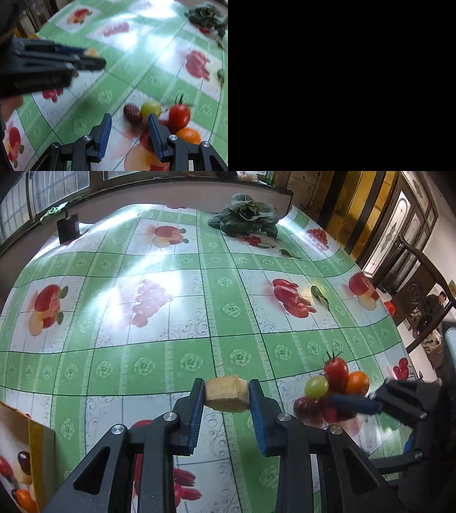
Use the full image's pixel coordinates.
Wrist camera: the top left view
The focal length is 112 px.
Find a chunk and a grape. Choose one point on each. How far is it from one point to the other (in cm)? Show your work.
Chunk: at (91, 52), depth: about 13.4 cm
Grape: at (151, 108), depth: about 13.4 cm
Offset across the image: about 10.5 cm
Depth offset = 13.4 - 13.4 = 0.0 cm
Distance = sqrt(offset across the image^2 + depth offset^2) = sqrt(10.5^2 + 0.0^2) = 10.5 cm
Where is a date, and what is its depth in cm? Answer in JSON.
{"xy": [131, 110], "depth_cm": 13.9}
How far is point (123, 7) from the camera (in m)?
0.33
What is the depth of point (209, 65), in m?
0.20
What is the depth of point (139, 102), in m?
0.16
